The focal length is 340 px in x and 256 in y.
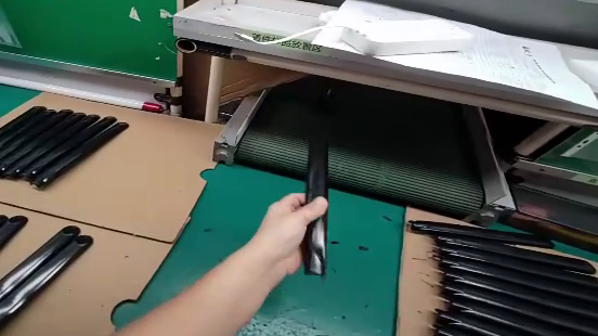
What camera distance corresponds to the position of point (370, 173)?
2.130 feet

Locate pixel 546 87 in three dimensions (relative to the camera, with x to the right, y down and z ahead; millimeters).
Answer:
(253, -117, 407)

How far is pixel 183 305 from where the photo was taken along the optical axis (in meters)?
0.327

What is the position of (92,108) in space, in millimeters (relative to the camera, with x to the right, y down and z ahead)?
(-479, -181, 706)

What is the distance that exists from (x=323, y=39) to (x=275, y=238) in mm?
304

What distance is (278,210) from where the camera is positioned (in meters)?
0.425

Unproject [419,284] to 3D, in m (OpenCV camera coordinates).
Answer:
(0.164, 0.217, 0.591)

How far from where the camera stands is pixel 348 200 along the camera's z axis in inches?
26.59

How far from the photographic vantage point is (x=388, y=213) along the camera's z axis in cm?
67.6

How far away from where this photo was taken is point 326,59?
1.356ft

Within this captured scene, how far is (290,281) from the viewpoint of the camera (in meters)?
0.532

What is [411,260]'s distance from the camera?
0.619 m

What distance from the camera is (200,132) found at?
0.714m
